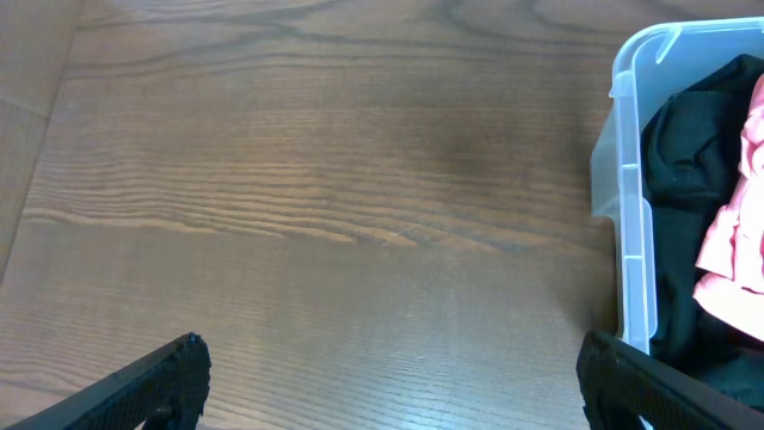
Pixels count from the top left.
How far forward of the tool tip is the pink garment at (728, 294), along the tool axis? 11.4 cm
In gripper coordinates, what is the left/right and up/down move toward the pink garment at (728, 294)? right by 20.4 cm, down by 7.0 cm
